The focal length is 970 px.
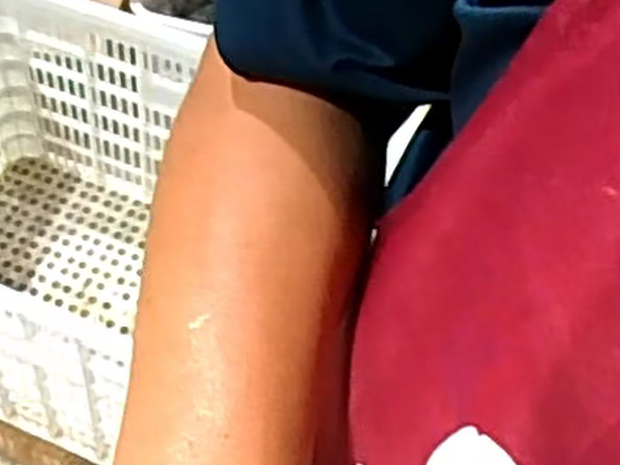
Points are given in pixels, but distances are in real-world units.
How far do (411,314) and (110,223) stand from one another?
3.835 feet

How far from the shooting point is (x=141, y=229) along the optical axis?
1411 millimetres

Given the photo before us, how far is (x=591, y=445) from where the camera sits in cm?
22.2

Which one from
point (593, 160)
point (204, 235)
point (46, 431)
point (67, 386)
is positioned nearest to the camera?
point (593, 160)

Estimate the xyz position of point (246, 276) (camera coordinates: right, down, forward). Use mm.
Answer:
(-21, 15, 326)

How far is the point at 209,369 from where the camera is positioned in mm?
309

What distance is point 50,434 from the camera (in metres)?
1.23

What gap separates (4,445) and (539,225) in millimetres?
1115

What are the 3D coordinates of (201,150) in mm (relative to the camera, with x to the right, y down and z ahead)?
(-39, -30, 351)

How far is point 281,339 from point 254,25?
0.11m

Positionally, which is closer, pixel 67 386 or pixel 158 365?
pixel 158 365

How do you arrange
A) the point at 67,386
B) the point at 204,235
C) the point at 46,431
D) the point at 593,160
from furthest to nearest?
the point at 46,431 → the point at 67,386 → the point at 204,235 → the point at 593,160

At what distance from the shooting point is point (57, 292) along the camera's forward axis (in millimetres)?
1340

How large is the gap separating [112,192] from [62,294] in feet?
0.63

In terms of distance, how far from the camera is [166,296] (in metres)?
0.33

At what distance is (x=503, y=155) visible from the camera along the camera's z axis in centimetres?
24.8

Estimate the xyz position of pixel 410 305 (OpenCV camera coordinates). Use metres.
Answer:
(0.030, 0.022, 0.304)

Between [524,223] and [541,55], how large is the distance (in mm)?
41

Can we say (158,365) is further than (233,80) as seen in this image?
No

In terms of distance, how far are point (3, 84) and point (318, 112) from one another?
42.16 inches

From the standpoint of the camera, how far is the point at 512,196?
0.806ft

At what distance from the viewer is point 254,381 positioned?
30.8cm

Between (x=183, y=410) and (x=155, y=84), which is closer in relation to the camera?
(x=183, y=410)
